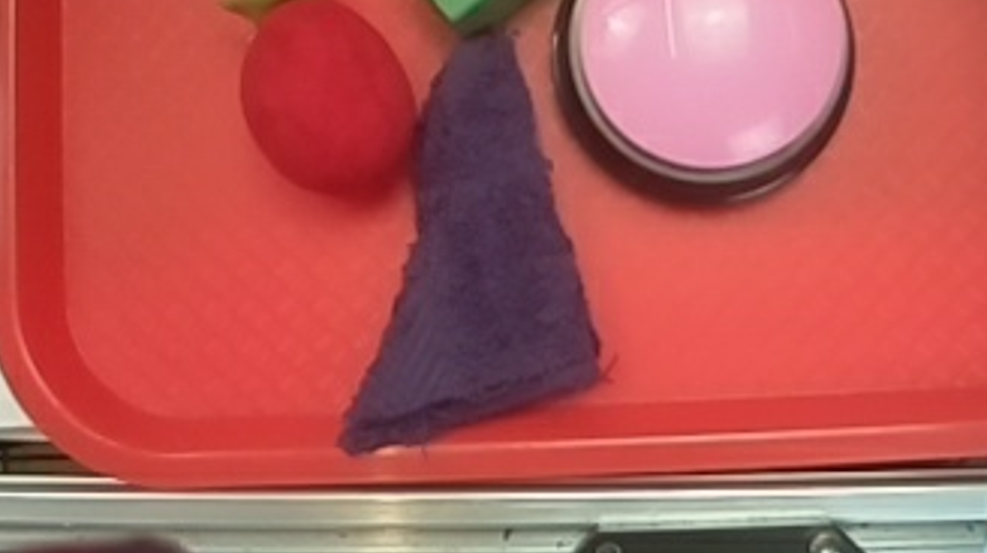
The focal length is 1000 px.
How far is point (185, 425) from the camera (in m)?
0.289
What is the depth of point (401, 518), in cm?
28.6
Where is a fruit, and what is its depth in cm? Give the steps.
Position in the image: (326, 88)
Endpoints: (248, 129), (379, 32)
Size in the image = √((379 - 248)² + (129 - 32)²) = 163 px
Real size ≈ 4.3 cm
Distance from the camera = focal length · real size / size in the image = 1000 · 4.3 / 163 = 26.4 cm
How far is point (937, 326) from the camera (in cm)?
29.5
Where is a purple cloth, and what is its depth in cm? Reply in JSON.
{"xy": [485, 338], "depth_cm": 28.1}
